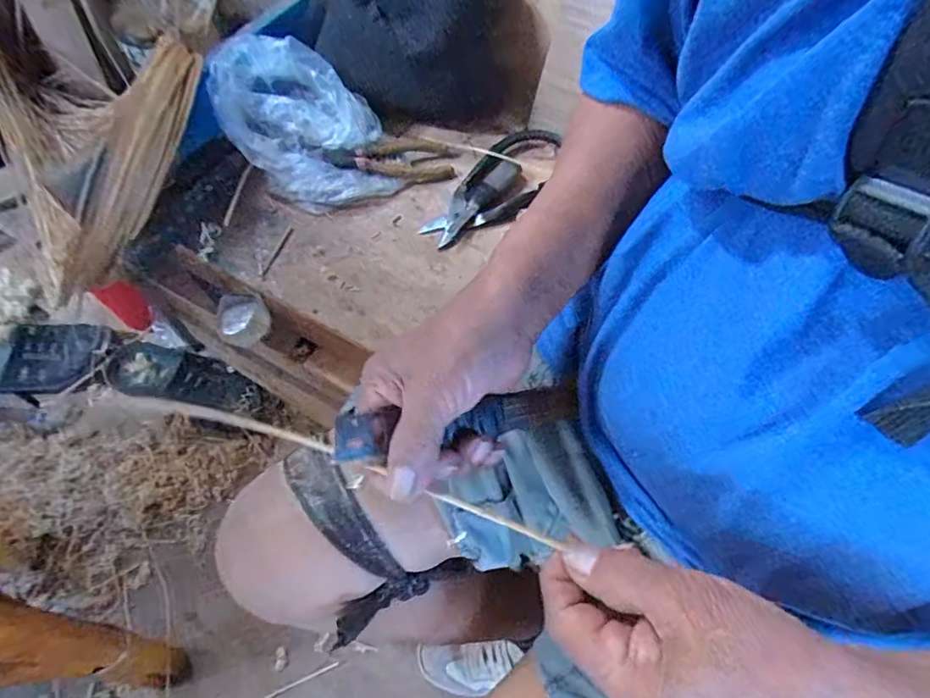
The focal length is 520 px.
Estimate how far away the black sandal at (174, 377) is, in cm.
76.0
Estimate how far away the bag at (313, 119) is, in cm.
58.6
